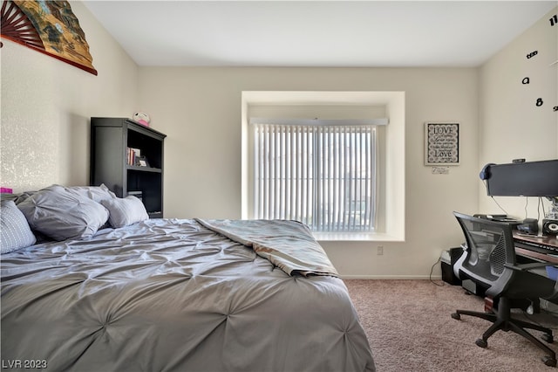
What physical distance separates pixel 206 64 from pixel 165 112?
0.83 metres

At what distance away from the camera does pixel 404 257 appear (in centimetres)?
296

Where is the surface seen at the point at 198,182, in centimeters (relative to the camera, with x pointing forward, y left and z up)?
(306, 108, 4)

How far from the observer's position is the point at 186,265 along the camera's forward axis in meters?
1.05

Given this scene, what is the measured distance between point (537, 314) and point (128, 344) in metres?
3.22

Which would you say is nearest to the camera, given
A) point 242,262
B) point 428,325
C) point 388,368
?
point 242,262

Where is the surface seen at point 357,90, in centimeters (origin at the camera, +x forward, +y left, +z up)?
(300, -103, 125)

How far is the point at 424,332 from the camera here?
5.98 ft

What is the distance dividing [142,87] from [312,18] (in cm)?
232

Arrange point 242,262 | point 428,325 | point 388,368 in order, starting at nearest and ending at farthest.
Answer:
1. point 242,262
2. point 388,368
3. point 428,325

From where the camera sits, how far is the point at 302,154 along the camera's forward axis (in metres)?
3.47

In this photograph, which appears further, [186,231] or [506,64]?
[506,64]

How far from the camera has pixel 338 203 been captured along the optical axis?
136 inches

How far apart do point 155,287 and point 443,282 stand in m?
3.28

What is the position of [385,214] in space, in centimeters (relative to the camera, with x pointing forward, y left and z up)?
(348, -163, -43)

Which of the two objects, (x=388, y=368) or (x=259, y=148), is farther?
(x=259, y=148)

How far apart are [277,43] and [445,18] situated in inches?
64.0

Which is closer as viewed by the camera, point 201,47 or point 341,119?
point 201,47

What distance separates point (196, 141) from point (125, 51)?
4.24 ft

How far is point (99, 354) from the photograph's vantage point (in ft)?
2.30

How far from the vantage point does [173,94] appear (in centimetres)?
303

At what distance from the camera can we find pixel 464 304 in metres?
2.28

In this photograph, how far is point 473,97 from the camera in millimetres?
2971
